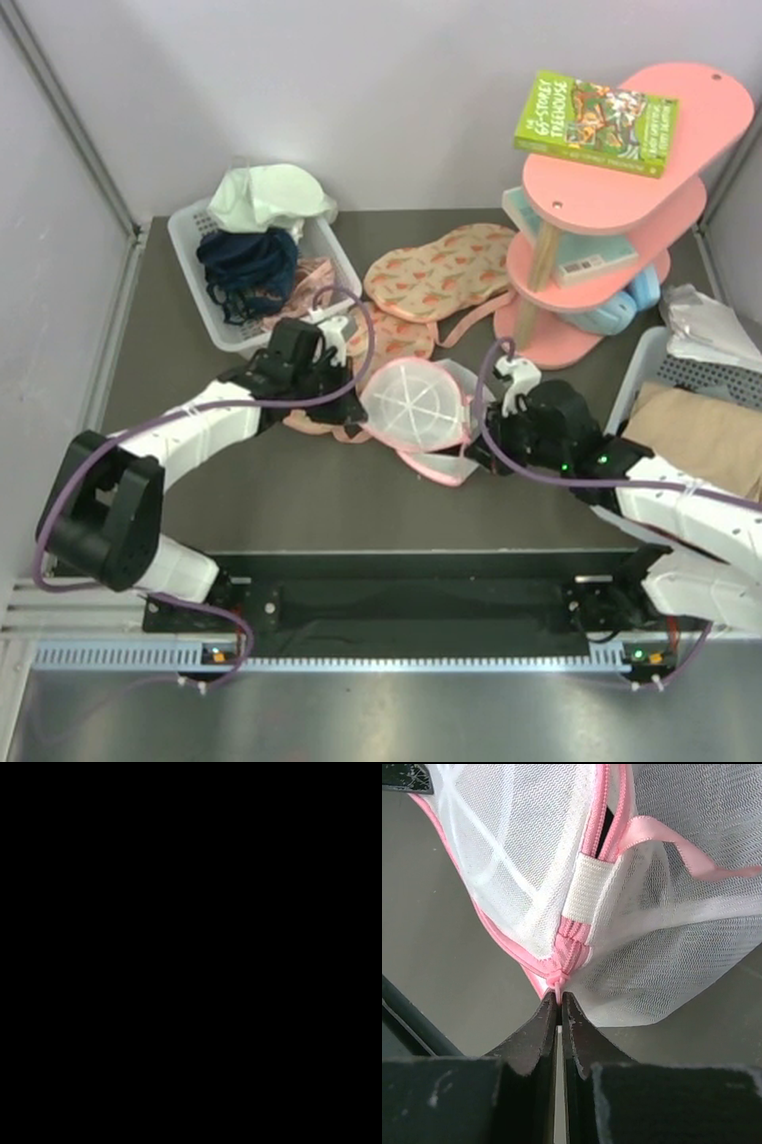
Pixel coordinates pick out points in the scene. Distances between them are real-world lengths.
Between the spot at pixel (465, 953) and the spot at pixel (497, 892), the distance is 15.1 cm.
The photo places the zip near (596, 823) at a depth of 11.1 cm.
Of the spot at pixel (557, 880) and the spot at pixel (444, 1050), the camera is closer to the spot at pixel (557, 880).
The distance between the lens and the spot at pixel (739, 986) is 18.2 cm.
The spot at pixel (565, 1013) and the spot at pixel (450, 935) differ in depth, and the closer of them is the spot at pixel (565, 1013).
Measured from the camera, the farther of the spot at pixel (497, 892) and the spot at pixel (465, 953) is the spot at pixel (465, 953).
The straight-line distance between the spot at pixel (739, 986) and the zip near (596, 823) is 13.1 cm.
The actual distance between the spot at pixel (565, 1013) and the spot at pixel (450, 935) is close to 20.5 cm.
